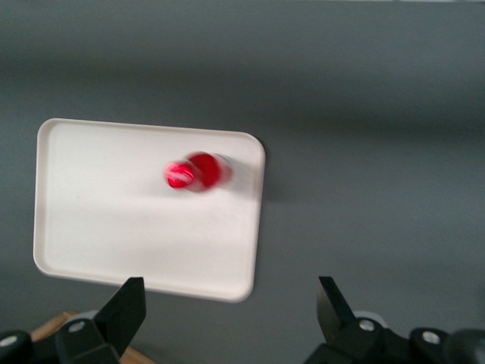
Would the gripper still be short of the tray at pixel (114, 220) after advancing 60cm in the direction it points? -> No
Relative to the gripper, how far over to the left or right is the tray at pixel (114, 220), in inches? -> It comes to 8.4in left.
